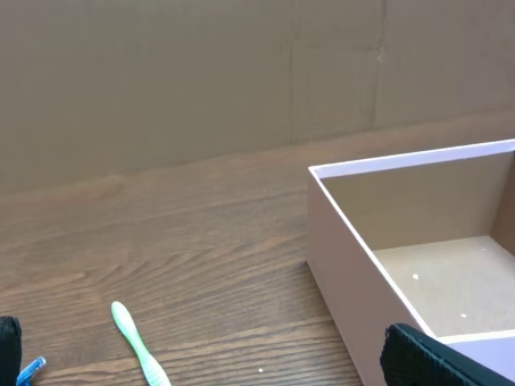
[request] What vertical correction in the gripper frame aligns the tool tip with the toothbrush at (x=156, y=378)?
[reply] down: 155 millimetres
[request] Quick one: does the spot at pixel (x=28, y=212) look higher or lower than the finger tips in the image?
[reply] higher
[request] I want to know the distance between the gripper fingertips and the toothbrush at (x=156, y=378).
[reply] 193 millimetres
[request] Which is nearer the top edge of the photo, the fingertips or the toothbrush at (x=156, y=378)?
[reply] the fingertips
